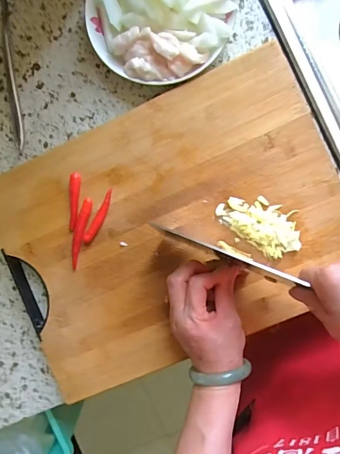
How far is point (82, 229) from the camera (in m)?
0.448
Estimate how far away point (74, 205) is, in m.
0.449
